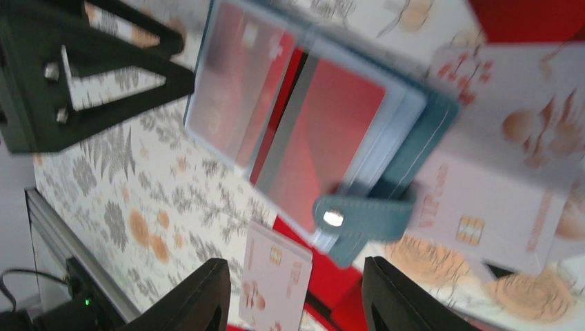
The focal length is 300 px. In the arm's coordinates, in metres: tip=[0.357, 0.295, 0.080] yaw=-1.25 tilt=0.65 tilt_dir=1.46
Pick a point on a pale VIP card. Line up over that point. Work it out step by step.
Pale VIP card: at (276, 260)
Going straight down, the gripper lands at: (366, 223)
Gap right in the image ≈ -0.069 m
Gap up in the image ≈ -0.047 m
Image right, in the arm's axes = (cos(yaw), sin(yaw)) = (cos(-1.25), sin(-1.25)) = (0.315, -0.949)
Image up, in the arm's axes = (-sin(yaw), cos(yaw)) = (0.949, 0.315)
Move = gap right × image right + gap up × image up = -0.069 × (0.315, -0.949) + (-0.047) × (0.949, 0.315) = (-0.066, 0.051) m
Goal = tip + move = (0.357, 0.295) + (-0.066, 0.051) = (0.291, 0.346) m
Length of the move = √((-0.066)² + 0.051²) = 0.083 m
Lined up already (within 0.02 m)? 0.083 ≥ 0.02, so no
